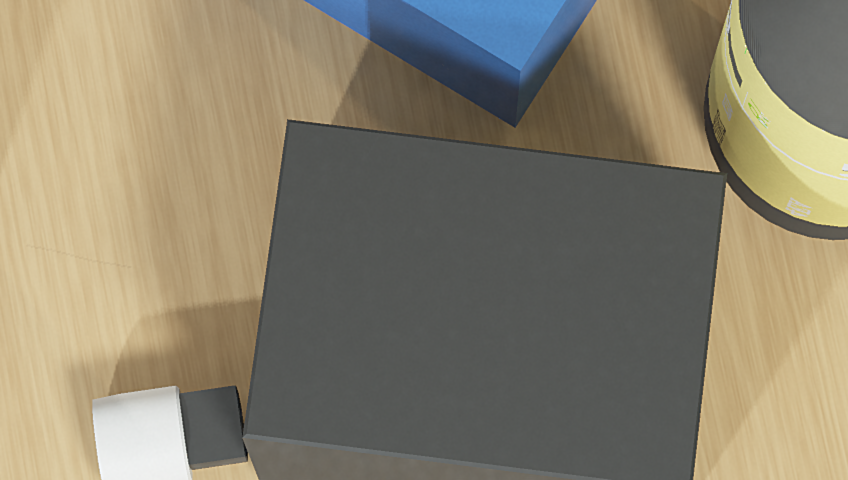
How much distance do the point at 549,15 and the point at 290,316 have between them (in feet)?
0.29

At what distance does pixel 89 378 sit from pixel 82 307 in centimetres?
1.6

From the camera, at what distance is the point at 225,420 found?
72.2 cm

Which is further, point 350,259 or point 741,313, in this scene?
point 741,313

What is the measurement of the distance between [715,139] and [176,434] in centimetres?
13.8

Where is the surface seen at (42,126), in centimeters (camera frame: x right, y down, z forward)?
(-8.8, -2.6, 75.3)

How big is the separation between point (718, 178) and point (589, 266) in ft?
0.11

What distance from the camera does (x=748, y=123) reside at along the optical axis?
696 millimetres

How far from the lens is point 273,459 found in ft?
2.29

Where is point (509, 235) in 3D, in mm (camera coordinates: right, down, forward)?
(18, -1, 679)

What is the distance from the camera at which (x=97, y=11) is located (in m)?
0.76

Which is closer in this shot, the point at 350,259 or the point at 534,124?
the point at 350,259

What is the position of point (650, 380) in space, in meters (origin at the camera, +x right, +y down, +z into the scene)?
(0.046, 0.029, 0.672)

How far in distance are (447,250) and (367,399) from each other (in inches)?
1.39

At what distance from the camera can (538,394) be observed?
0.67 metres

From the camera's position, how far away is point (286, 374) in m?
0.67

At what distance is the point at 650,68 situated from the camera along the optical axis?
29.74 inches

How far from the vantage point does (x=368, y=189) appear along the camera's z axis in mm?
681

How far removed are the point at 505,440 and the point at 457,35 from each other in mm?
93

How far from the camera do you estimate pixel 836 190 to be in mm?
700
